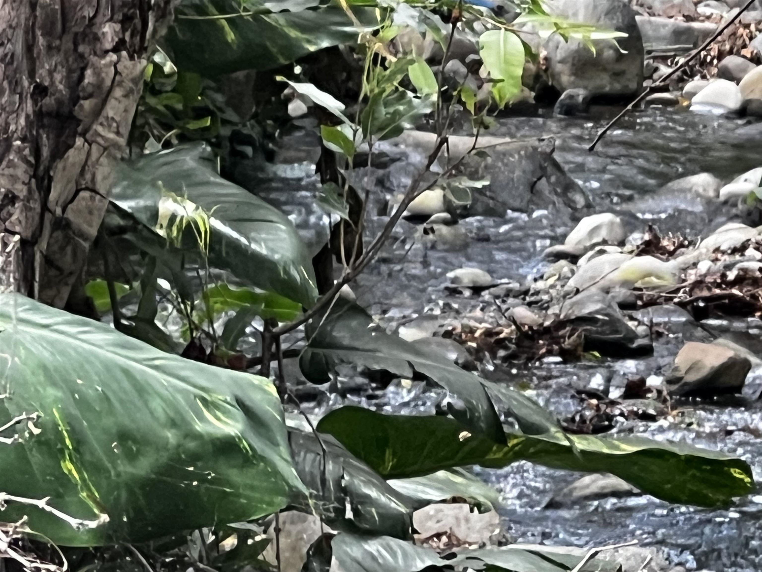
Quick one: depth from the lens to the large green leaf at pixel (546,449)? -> about 1.91 m
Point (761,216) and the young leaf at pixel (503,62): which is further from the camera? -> point (761,216)
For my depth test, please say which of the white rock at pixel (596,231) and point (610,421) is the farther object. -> the white rock at pixel (596,231)
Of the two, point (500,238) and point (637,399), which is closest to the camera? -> point (637,399)
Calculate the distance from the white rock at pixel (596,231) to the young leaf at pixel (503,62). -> about 2.96 m
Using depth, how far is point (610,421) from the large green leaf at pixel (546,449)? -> about 1.32 m
